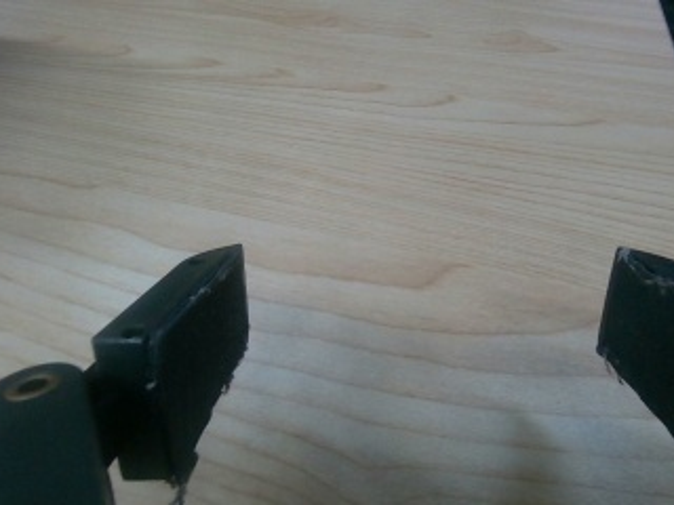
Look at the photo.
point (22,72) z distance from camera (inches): 9.2
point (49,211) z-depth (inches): 6.7
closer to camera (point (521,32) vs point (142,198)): point (142,198)
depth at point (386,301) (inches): 5.4
